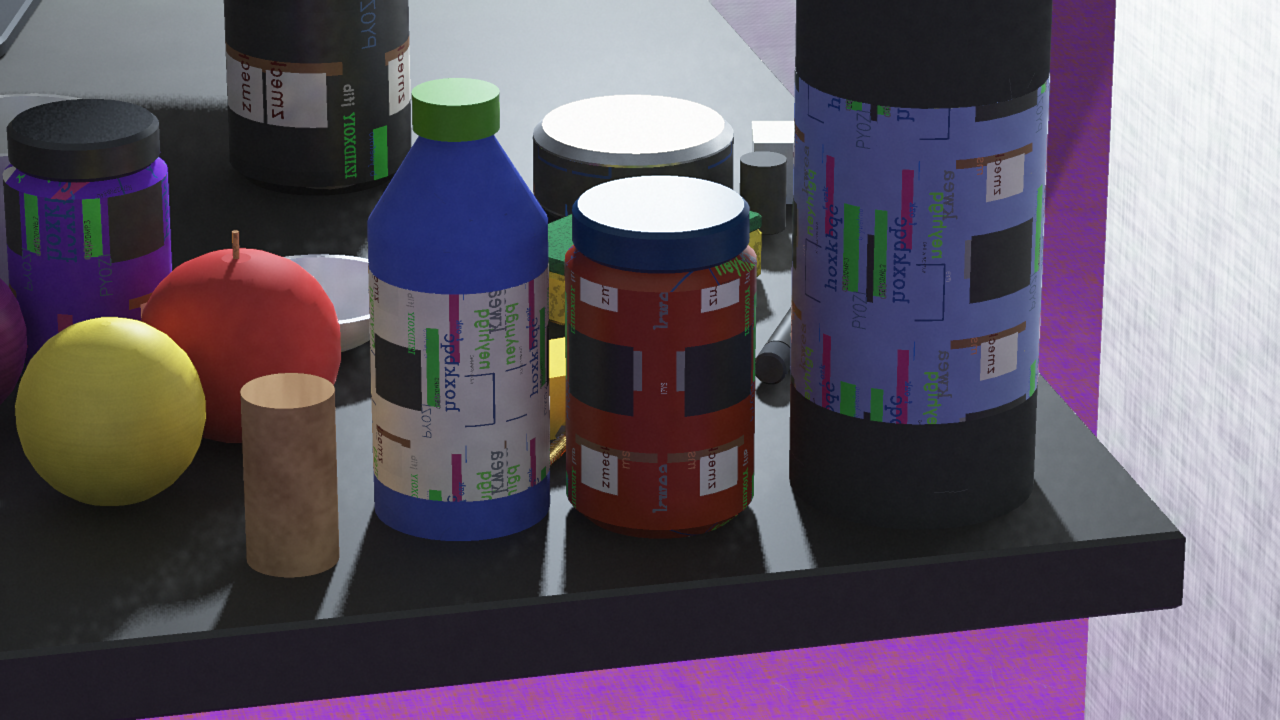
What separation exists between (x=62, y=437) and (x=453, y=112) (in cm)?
17.9

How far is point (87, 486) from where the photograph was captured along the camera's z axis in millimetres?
1456

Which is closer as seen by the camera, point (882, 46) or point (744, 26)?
point (882, 46)

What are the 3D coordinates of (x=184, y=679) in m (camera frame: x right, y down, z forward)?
(-0.151, 0.106, 1.390)

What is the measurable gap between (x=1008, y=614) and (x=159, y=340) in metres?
0.312

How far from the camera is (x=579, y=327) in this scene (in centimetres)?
143.7

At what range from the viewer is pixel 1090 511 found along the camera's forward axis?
58.22 inches

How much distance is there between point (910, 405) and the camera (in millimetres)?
1447

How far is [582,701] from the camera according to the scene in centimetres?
329.7

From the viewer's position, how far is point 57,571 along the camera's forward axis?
1431 mm

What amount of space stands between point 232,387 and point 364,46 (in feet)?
0.990

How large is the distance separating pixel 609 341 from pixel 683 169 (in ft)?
1.040

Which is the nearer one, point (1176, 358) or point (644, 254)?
point (644, 254)

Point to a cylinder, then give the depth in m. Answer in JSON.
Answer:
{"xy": [290, 474], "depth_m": 1.413}

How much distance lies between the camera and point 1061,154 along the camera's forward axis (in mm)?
4524

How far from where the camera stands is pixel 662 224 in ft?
4.659

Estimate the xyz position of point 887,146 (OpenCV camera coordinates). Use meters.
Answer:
(0.084, -0.072, 1.414)

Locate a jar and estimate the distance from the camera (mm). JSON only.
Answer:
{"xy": [84, 214], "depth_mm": 1529}

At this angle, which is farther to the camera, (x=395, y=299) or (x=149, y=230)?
(x=149, y=230)
